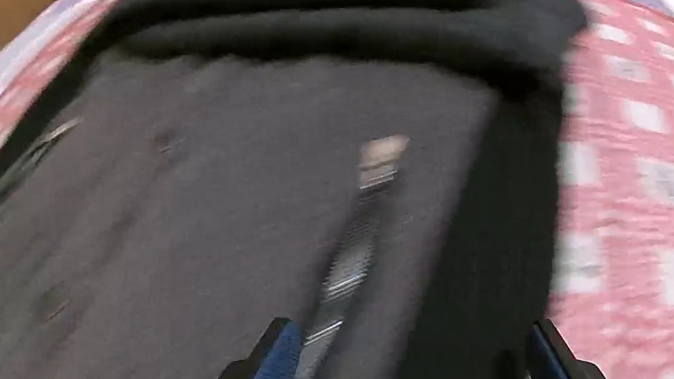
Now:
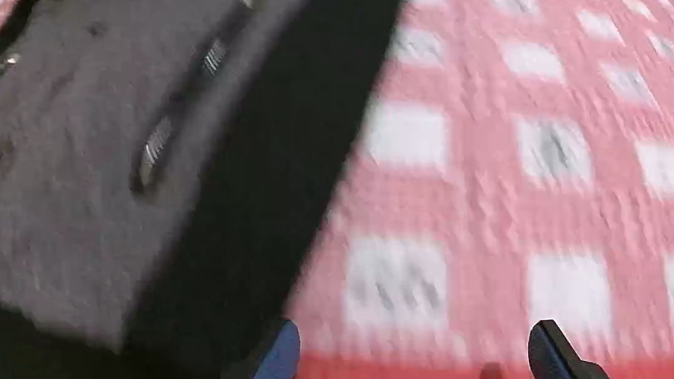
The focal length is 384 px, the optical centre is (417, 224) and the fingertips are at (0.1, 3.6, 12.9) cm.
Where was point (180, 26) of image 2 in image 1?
[293, 174]
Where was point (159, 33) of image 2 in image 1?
[263, 173]
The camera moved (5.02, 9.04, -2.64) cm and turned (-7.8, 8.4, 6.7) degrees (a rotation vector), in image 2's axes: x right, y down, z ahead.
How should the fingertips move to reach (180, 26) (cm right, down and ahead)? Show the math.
Match in image 1: (293, 174)
Lens distortion: too large to triangulate
Depth by eye ≈ 18.0 cm
Right of the camera ≈ -14.6 cm
Down from the camera ≈ -12.3 cm
Offset = (right, down, depth) - fingertips = (-14.6, -12.3, 18.0) - (0.1, 3.6, 12.9) = (-14.7, -15.9, 5.1) cm
Between the fingers? no
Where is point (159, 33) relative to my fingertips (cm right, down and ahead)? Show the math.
Match in image 1: (263, 173)
Lens distortion: too large to triangulate
Depth by eye ≈ 17.8 cm
Right of the camera ≈ -16.2 cm
Down from the camera ≈ -12.0 cm
Offset = (right, down, depth) - fingertips = (-16.2, -12.0, 17.8) - (0.1, 3.6, 12.9) = (-16.3, -15.6, 4.9) cm
Between the fingers? no
